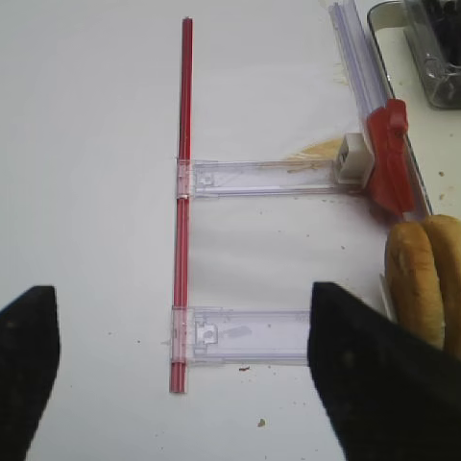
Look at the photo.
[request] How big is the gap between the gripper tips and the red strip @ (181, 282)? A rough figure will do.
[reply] 9in in a straight line.
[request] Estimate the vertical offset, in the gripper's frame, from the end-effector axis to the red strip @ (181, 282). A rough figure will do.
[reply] You'd move 4in down.
